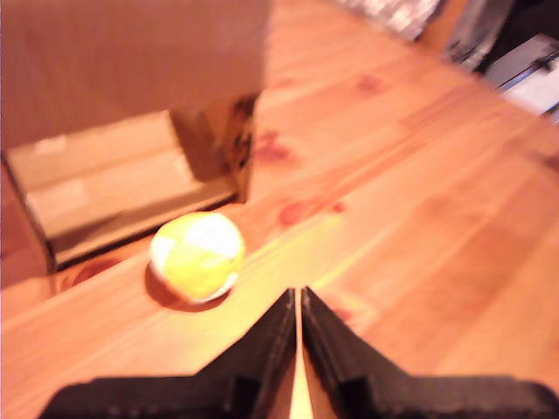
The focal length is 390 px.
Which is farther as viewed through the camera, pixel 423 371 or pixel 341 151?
pixel 341 151

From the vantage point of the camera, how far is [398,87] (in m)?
0.484

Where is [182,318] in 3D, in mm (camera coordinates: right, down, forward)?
(-62, 66, 247)

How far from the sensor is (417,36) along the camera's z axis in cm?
60.5

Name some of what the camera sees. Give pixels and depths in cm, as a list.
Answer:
- footbag [198, 257]: 22.1 cm

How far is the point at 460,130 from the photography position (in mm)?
439

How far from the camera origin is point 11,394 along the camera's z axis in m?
0.205

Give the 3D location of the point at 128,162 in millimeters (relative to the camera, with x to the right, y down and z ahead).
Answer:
(-122, -40, 314)

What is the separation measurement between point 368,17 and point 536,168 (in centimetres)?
36.0

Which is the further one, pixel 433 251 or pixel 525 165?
pixel 525 165

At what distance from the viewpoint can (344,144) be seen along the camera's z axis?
0.392 metres

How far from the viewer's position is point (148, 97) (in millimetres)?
206

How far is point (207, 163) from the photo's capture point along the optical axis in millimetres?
326

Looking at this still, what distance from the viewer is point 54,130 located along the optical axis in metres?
0.190

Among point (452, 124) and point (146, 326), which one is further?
point (452, 124)

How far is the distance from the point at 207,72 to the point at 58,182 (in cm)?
14.2

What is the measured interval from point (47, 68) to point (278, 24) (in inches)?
17.65

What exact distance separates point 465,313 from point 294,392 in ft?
0.443
